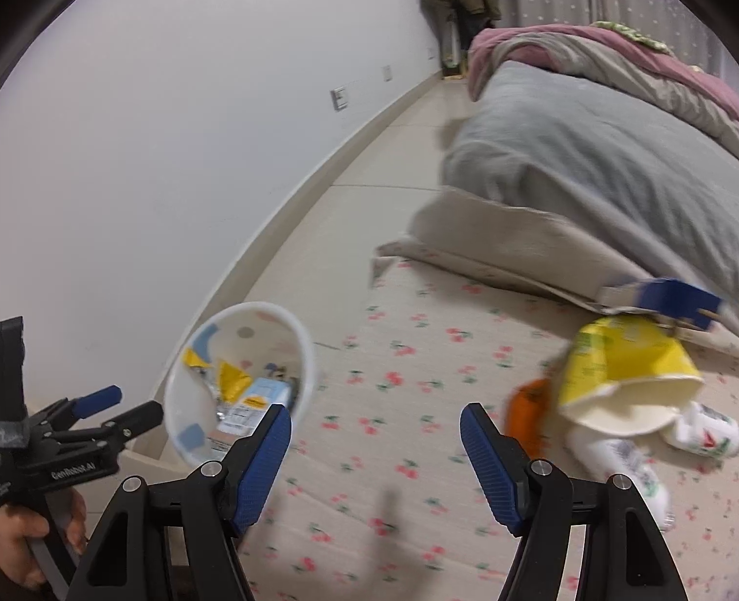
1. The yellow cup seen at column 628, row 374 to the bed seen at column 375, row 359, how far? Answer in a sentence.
Measured in 3D, the distance from the yellow cup seen at column 628, row 374 to the bed seen at column 375, row 359 is 19.0 cm.
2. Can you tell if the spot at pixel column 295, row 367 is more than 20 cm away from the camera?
Yep
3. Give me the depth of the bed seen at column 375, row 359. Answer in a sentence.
From the lens, the bed seen at column 375, row 359 is about 23.2 cm away.
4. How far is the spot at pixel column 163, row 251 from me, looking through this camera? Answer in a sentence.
The spot at pixel column 163, row 251 sits 54.0 cm from the camera.
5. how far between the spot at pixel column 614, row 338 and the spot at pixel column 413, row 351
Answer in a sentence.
The actual distance between the spot at pixel column 614, row 338 and the spot at pixel column 413, row 351 is close to 14.9 cm.
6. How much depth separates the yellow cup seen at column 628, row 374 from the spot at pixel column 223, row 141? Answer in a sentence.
The distance from the camera to the spot at pixel column 223, row 141 exceeds that to the yellow cup seen at column 628, row 374 by 47.0 cm.
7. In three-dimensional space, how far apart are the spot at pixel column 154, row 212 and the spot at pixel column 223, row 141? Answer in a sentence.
Between the spot at pixel column 154, row 212 and the spot at pixel column 223, row 141, the distance is 24.8 cm.
